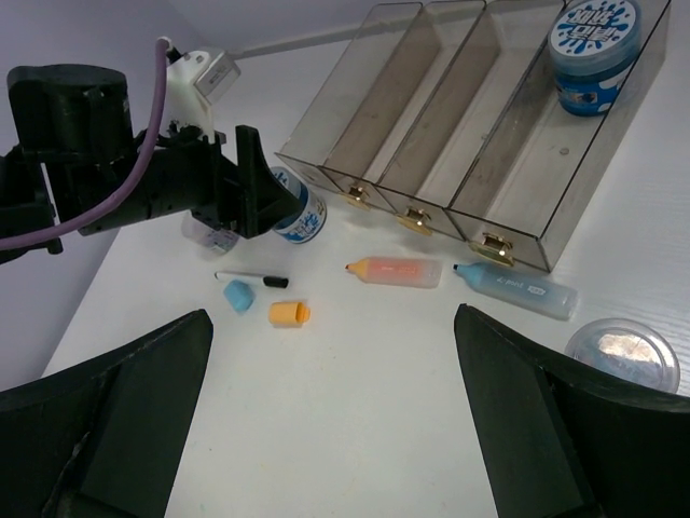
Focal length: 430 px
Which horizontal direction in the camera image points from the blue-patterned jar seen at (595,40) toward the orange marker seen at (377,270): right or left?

left

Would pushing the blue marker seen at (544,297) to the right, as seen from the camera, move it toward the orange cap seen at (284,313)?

no

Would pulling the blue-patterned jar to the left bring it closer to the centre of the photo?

yes

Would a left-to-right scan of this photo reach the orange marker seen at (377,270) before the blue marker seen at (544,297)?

yes

